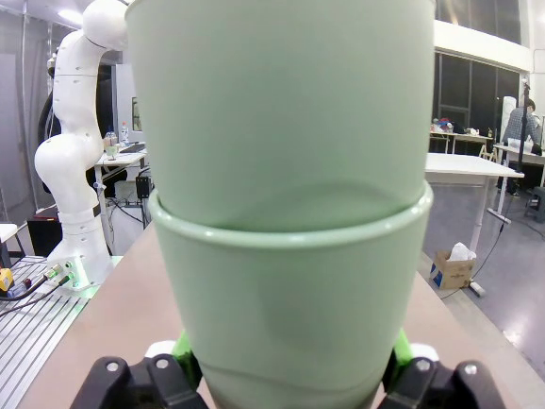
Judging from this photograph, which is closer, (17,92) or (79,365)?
(79,365)

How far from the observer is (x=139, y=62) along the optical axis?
0.07 metres

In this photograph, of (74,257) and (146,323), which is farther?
(74,257)

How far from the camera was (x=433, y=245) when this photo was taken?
2962 millimetres

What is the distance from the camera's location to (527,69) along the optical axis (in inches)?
187.54

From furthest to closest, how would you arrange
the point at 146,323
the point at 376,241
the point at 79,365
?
the point at 146,323, the point at 79,365, the point at 376,241

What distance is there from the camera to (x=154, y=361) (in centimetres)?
9.4

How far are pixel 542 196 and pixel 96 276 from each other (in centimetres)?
516.8

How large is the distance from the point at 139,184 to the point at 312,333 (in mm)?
2366

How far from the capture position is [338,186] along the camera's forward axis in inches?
2.49

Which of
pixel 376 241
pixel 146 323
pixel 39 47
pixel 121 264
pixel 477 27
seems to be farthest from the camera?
pixel 477 27

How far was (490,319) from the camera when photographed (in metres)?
1.81

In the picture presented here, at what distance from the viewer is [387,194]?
0.07 meters

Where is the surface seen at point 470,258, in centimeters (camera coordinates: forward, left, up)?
(212.4, -141.7, -37.6)

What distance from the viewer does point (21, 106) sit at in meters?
3.34

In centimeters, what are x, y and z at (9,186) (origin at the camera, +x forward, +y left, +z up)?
(324.3, 318.4, 24.4)

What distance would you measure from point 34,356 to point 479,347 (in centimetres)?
206.8

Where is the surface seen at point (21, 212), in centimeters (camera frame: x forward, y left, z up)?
(350.1, 321.1, -7.1)

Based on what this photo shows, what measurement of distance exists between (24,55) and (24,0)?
0.74 m

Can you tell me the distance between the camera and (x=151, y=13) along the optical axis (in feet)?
0.19

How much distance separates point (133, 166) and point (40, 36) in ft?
10.06

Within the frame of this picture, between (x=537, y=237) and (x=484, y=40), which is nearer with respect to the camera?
(x=537, y=237)

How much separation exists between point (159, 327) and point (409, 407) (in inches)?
18.04
